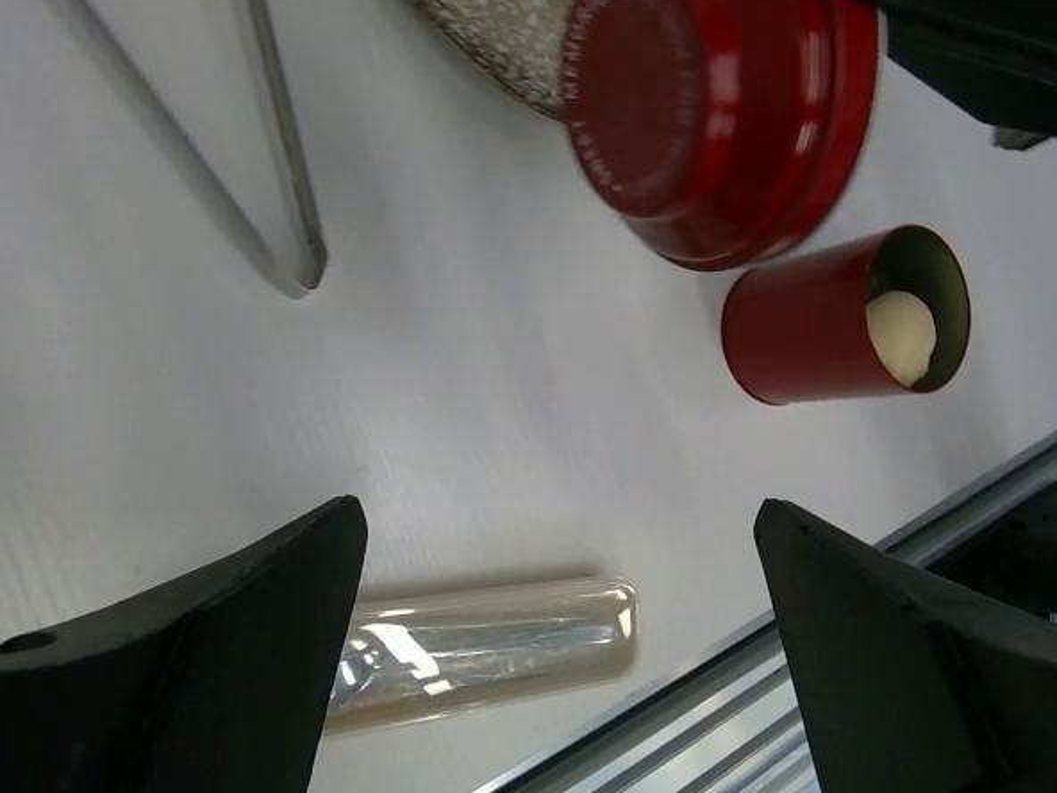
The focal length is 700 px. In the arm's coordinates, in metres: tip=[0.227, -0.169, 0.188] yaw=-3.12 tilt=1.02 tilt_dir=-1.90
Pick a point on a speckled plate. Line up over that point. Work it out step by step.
Speckled plate: pixel (509, 33)
Spot straight below the gripper: (368, 490)
Gap right in the image: about 0.057 m
Gap up in the image: about 0.220 m
Image right, in the arm's axes = (cos(yaw), sin(yaw)) = (cos(-3.12), sin(-3.12)) = (-1.000, -0.022)
Image up, in the arm's axes = (-sin(yaw), cos(yaw)) = (0.022, -1.000)
Move = gap right * image right + gap up * image up = 0.057 * (-1.000, -0.022) + 0.220 * (0.022, -1.000) = (-0.052, -0.221) m
New position = tip + move = (0.227, -0.169) + (-0.052, -0.221) = (0.175, -0.390) m
Distance to move = sqrt((-0.052)^2 + (-0.221)^2) = 0.227 m
Already lined up (within 0.02 m)? 0.227 >= 0.02, so no
